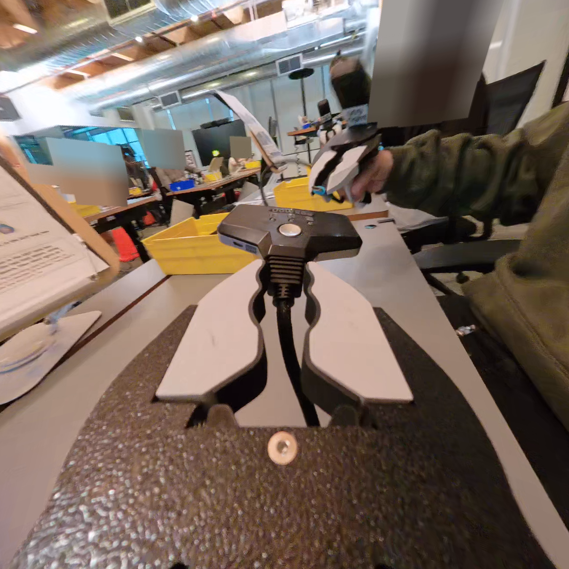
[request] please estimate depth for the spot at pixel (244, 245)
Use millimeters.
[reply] That's 161 millimeters.
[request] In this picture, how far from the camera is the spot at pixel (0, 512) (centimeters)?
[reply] Around 21 centimeters.
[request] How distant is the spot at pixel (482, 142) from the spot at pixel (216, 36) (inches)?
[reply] approx 244 inches
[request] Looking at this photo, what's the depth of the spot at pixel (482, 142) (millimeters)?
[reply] It's about 382 millimeters away.
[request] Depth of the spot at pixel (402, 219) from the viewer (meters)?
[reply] About 1.10 meters from the camera.
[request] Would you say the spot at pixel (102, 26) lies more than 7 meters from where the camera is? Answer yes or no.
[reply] No
